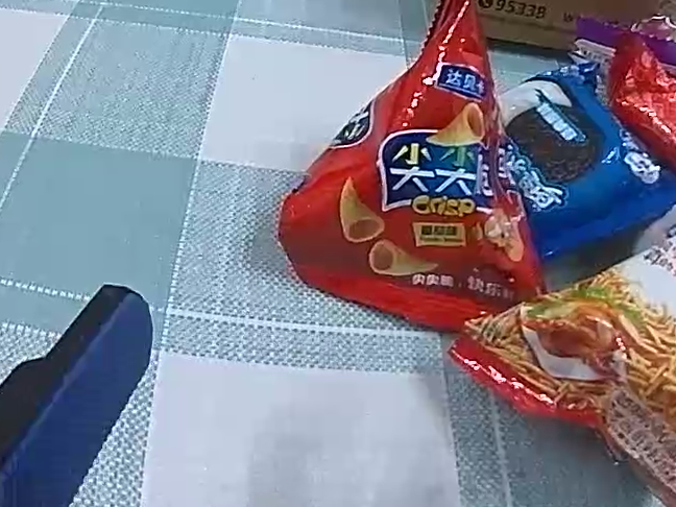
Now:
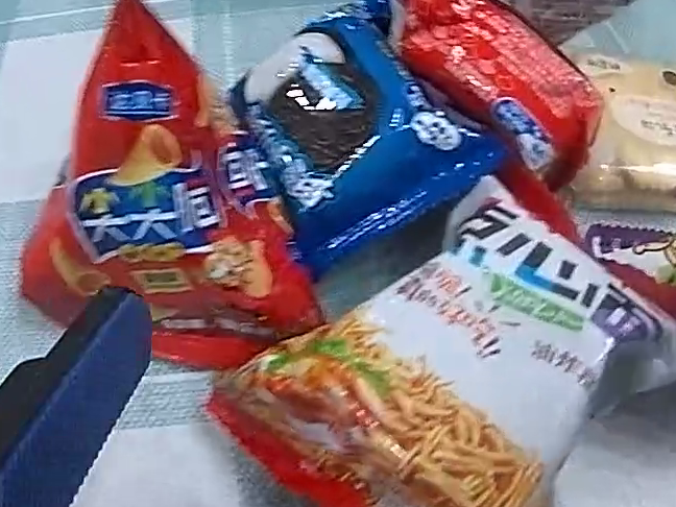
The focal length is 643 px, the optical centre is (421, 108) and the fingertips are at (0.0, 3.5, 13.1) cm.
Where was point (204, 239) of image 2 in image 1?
[488, 204]
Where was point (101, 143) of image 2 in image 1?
[426, 108]
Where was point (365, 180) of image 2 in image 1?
[587, 195]
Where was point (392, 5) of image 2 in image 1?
[600, 74]
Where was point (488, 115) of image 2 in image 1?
out of view
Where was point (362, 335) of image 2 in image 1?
[620, 285]
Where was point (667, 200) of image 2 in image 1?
out of view
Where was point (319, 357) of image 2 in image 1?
[585, 300]
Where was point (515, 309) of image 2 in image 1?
out of view
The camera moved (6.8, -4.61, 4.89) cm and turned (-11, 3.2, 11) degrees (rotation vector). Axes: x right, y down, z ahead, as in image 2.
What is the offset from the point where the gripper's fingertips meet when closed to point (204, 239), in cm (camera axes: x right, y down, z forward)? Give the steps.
Match in image 1: (488, 204)
Lens distortion: noticeable, but triangulation still works here
Corrected for the turn = (488, 204) rotated by (11, -3.2, -11) degrees = (457, 69)
Disparity in x = 457 - 204 = 253 px
Pixels from centre = 457 - 421 = 36 px
Depth = (focal length · move right - pixels from centre · move ahead) / disparity = (643 · 6.8 - 36 · 4.89) / 253 = (4372.4 - 176.04) / 253 = 4196.36 / 253 = 16.6 cm
Right of the camera ≈ -5.9 cm
Down from the camera ≈ 3.6 cm
Offset = (right, down, depth) - fingertips = (-5.9, 3.6, 16.6) - (0.0, 3.5, 13.1) = (-5.9, 0.1, 3.5) cm
Is that point where the fingertips would close? no
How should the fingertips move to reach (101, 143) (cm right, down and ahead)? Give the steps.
Match in image 1: (426, 108)
Lens distortion: too large to triangulate
Depth ≈ 14.6 cm
Right of the camera ≈ -8.0 cm
Down from the camera ≈ 0.9 cm
Offset = (right, down, depth) - fingertips = (-8.0, 0.9, 14.6) - (0.0, 3.5, 13.1) = (-8.0, -2.6, 1.5) cm
Is that point where the fingertips would close? no
